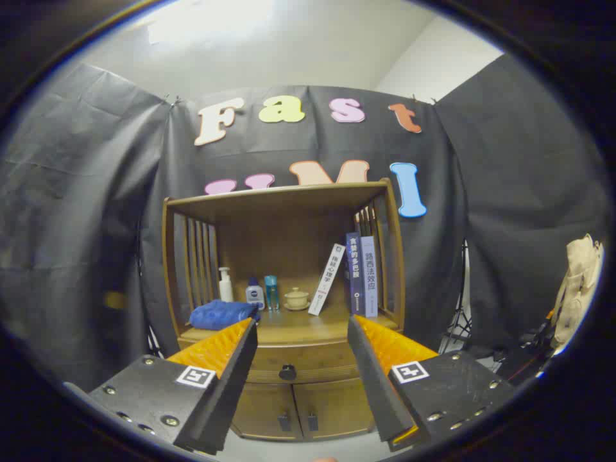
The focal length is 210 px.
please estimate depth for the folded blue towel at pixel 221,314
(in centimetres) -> 47.0 cm
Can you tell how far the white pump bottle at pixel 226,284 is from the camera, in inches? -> 26.1 in
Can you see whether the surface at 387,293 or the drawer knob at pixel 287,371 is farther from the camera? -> the surface at 387,293
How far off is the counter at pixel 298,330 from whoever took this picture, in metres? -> 0.471 m
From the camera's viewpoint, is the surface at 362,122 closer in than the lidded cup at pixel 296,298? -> no
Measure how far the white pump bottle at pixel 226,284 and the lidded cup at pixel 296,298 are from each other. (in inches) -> 9.7 in
